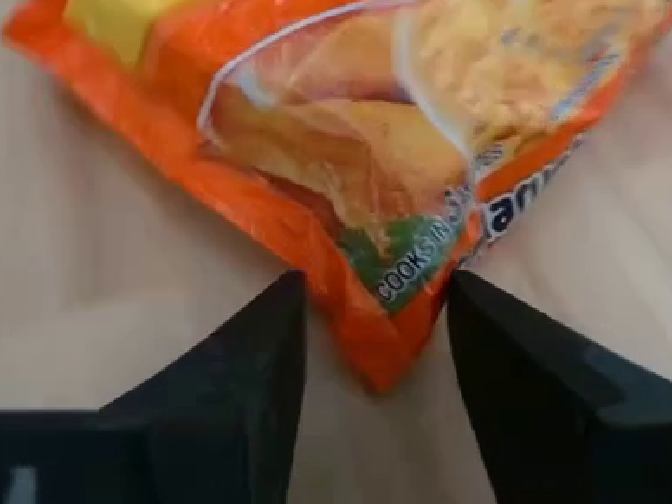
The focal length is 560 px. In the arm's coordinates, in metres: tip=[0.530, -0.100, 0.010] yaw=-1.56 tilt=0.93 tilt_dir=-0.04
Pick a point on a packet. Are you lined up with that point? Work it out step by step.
Packet: at (355, 45)
Where the gripper would land, going straight down: (384, 290)
Error right in the picture: about -0.008 m
Error up in the picture: about 0.038 m
Picture right, in the arm's axes = (cos(yaw), sin(yaw)) = (cos(-1.56), sin(-1.56)) = (0.011, -1.000)
Picture up, in the arm's axes = (-sin(yaw), cos(yaw)) = (1.000, 0.011)
Move = error right * picture right + error up * picture up = -0.008 * (0.011, -1.000) + 0.038 * (1.000, 0.011) = (0.038, 0.008) m
Goal = tip + move = (0.530, -0.100) + (0.038, 0.008) = (0.568, -0.092) m
Distance to move = sqrt(0.038^2 + 0.008^2) = 0.039 m
Lined up (within 0.02 m)? 0.039 >= 0.02, so no
